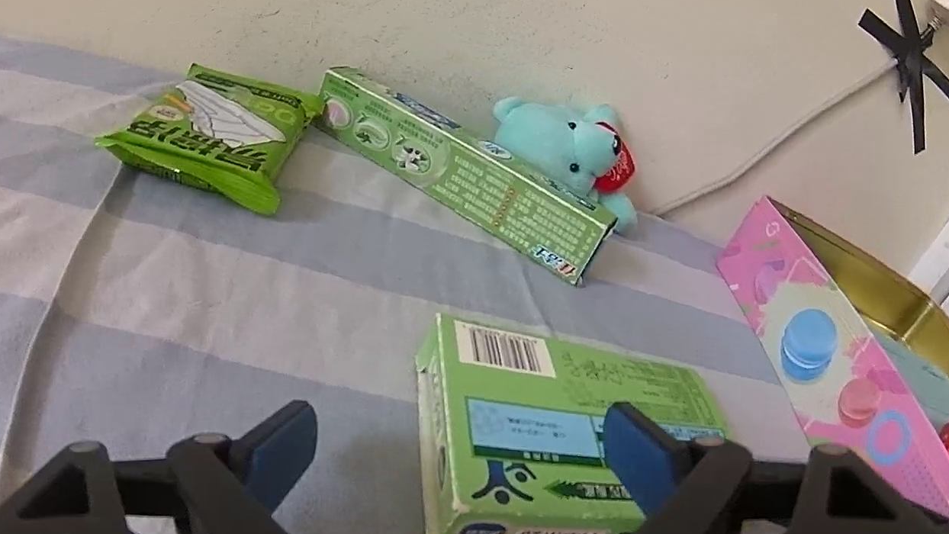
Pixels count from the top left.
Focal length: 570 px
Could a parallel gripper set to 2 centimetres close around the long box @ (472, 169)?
No.
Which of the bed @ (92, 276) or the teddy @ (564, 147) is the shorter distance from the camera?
The bed.
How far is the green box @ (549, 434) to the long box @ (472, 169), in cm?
I get 17.6 centimetres.
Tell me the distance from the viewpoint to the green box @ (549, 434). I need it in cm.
Maybe 17.5 centimetres.
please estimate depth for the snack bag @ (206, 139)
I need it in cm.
Approximately 24.1 centimetres.
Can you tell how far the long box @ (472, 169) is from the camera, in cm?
Somewhere near 31.2 centimetres.
